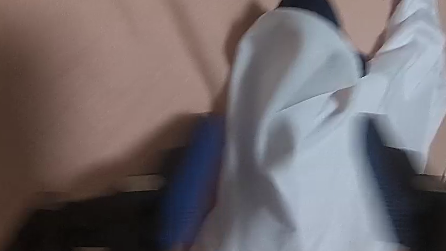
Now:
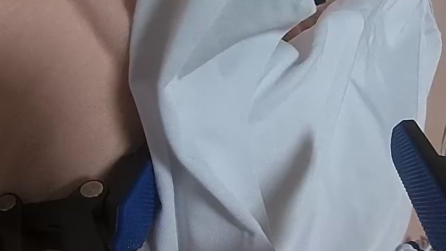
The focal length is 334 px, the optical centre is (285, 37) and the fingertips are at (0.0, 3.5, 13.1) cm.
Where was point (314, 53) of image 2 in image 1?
[349, 105]
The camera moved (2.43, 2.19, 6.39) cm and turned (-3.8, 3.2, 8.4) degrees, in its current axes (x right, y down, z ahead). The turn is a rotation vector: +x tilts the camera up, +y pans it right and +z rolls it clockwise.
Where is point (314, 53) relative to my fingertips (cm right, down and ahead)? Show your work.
In image 1: (349, 105)
Lens distortion: too large to triangulate
Estimated depth ≈ 16.4 cm
Right of the camera = (x − centre x) × depth ÷ focal length = (314 − 285) × 16.4 ÷ 334 = 1.4 cm
Down from the camera = (y − centre y) × depth ÷ focal length = (53 − 37) × 16.4 ÷ 334 = 0.8 cm
From the fingertips = (right, down, depth) − fingertips = (1.4, 0.8, 16.4) − (0.0, 3.5, 13.1) = (1.4, -2.7, 3.3) cm
Between the fingers? no
